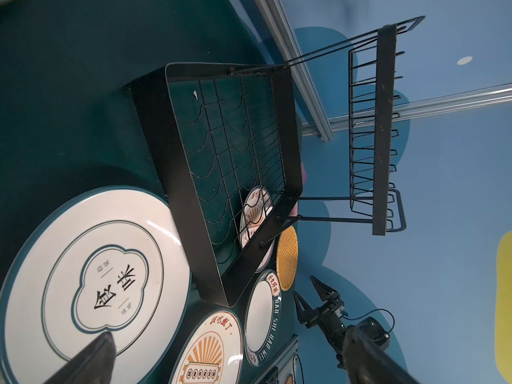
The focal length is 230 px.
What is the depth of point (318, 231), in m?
0.828
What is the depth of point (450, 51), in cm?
51.3
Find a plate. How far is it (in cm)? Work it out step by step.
Position in the image: (97, 275)
Edge pixels: (2, 289), (188, 287)
Span in pixels = √((188 − 2)² + (289 − 287)²) = 186 px
Physical span ≈ 19.3 cm
Depth = focal length × physical span / span in pixels = 230 × 19.3 / 186 = 23.9 cm
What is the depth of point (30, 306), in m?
0.176
